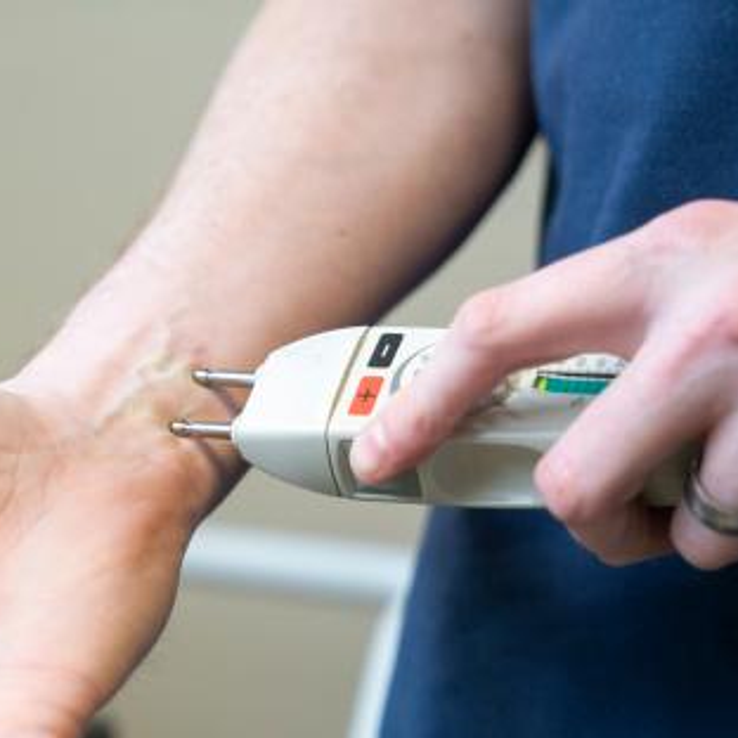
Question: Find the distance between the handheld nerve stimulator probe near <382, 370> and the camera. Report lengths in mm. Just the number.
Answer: 797

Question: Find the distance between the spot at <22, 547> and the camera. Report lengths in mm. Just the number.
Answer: 840

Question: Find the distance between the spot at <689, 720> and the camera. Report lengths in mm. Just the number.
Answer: 884

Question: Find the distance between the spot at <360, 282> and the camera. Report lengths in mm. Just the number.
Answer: 946

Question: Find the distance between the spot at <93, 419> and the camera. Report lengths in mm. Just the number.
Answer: 881

